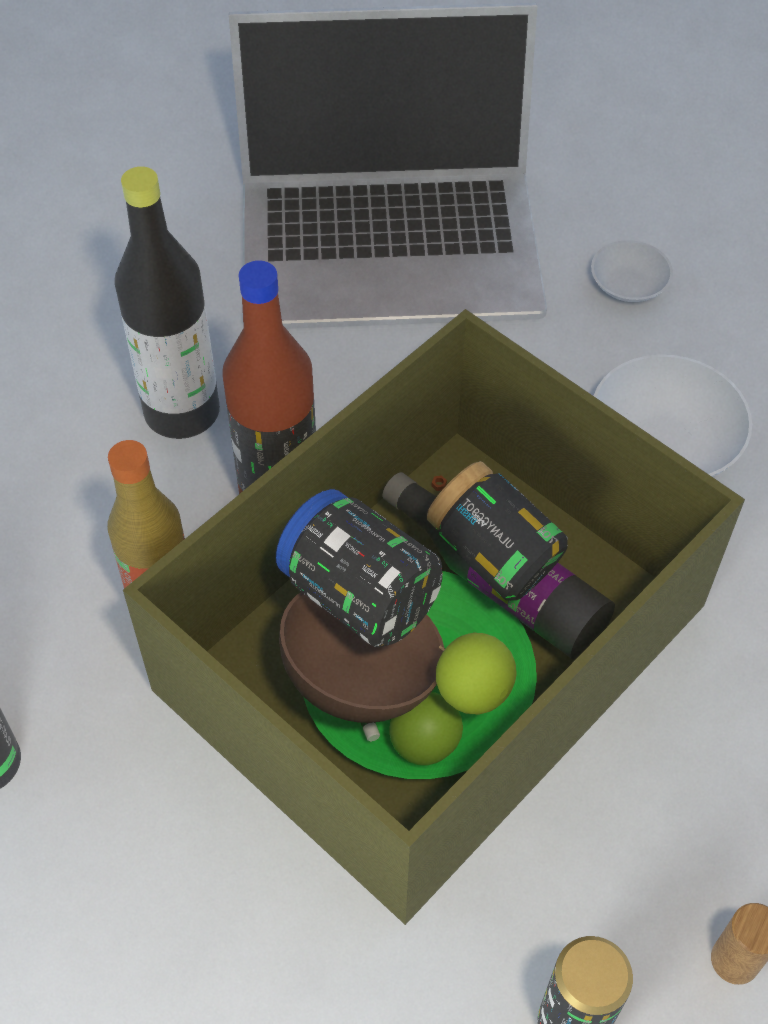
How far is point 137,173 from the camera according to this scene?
1147 mm

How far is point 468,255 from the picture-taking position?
149.6 cm

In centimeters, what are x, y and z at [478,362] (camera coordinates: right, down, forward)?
(8.6, -13.5, 126.6)

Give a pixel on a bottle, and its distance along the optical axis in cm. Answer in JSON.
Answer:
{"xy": [164, 317], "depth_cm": 122.7}

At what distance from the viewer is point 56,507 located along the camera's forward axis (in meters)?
1.32

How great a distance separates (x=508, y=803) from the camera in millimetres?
1126

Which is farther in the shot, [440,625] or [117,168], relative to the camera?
[117,168]

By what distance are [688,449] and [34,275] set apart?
0.71 metres

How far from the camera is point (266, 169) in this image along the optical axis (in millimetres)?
1547

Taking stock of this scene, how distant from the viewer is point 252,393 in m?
1.15

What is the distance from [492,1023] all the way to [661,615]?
0.35m

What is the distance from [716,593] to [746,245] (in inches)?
17.76

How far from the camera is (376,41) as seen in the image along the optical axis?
1.45 meters

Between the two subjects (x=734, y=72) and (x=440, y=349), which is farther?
(x=734, y=72)

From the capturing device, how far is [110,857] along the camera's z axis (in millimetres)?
1132

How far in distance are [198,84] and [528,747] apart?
0.98 m

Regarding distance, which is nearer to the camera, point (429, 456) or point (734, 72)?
point (429, 456)

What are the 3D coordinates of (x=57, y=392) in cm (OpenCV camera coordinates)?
(-32.8, -12.0, 140.3)
